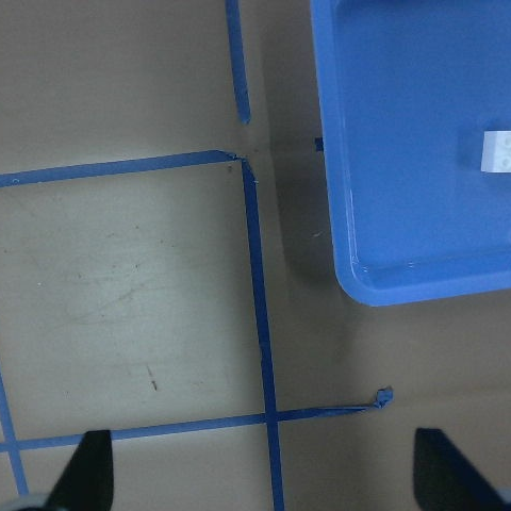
Need to align with the blue tray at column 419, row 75: what's my horizontal and vertical correction? (in centimeters) Round it.
Answer: 14 cm right, then 17 cm up.
Would moving the gripper 50 cm in its pointing direction leave it still before the blue tray? Answer yes or no.
Answer: No.
